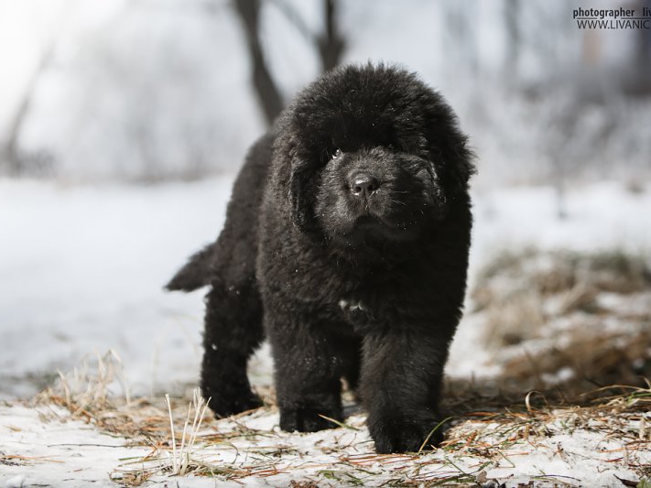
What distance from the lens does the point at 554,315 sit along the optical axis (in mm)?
7520

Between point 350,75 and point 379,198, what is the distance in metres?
0.64

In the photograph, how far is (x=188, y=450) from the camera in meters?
2.58

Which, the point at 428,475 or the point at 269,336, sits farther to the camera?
the point at 269,336

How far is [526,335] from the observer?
685cm

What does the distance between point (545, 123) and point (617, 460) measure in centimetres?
969

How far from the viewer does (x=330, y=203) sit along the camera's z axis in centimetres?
295

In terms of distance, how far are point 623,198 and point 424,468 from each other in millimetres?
9053

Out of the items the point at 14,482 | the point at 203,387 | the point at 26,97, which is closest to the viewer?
the point at 14,482

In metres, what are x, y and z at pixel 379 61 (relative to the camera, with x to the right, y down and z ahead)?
(0.25, -0.86, 3.23)

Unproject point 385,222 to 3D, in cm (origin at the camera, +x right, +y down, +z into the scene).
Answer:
(25, -9, 285)

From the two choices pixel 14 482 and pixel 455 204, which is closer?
pixel 14 482

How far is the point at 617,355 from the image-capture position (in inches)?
226

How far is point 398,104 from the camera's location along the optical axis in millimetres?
2936

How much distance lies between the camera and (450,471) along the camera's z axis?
2516mm

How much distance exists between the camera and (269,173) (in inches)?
136

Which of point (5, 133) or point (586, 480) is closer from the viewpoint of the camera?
point (586, 480)

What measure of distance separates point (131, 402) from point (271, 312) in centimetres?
139

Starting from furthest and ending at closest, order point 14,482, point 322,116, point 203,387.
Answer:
point 203,387 → point 322,116 → point 14,482

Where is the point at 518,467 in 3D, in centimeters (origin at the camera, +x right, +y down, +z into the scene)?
(71, 83, 254)

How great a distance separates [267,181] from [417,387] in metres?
1.28

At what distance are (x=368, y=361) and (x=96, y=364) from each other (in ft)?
9.50

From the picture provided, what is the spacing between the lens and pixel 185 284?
4.20m
